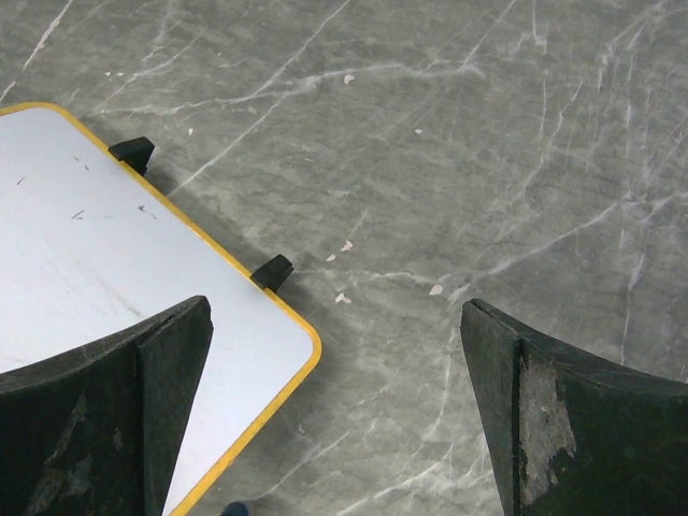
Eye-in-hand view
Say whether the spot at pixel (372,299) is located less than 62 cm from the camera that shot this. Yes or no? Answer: yes
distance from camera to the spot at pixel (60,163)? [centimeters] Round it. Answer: roughly 30 cm
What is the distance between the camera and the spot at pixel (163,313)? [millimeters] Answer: roughly 122 mm
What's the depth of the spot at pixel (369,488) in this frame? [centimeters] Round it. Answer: roughly 30 cm
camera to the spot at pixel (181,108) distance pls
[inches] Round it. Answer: roughly 14 in
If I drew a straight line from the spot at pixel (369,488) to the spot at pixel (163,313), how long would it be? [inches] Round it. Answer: roughly 10 in
